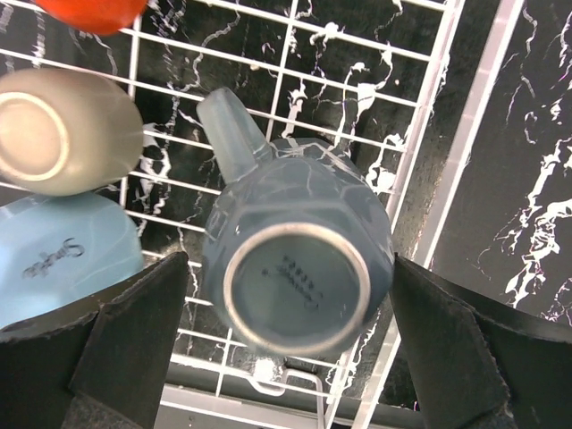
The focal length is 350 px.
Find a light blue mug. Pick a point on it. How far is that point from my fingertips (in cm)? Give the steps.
Where the fingertips would meet: pixel (285, 264), depth ≈ 14.9 cm
Light blue mug: pixel (298, 252), depth ≈ 11.1 cm
Forward = object depth − fingertip depth = 11.1 − 14.9 = -3.8 cm
Right of the fingertips ≈ 0.5 cm
Down from the fingertips ≈ -0.9 cm
Distance = √(forward² + right² + down²) = √((-3.8)² + 0.5² + (-0.9)²) = 3.9 cm
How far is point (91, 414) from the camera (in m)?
0.079
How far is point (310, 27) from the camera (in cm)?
23.1
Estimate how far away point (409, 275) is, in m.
0.121
